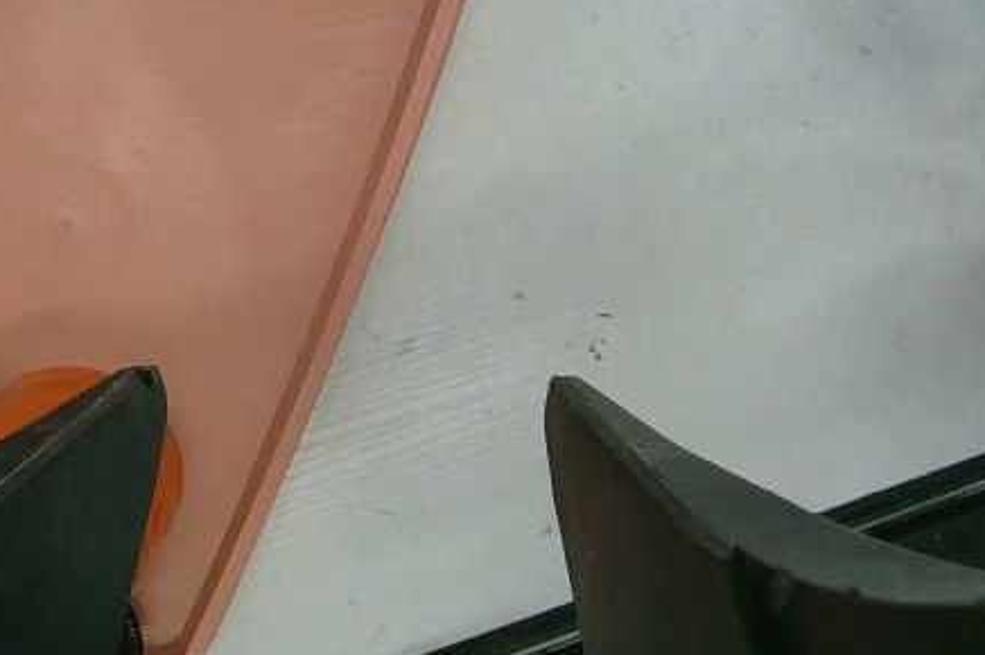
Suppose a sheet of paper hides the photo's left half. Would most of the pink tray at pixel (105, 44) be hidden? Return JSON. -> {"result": "yes"}
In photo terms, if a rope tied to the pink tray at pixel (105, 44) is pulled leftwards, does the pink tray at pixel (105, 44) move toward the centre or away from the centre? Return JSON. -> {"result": "away from the centre"}
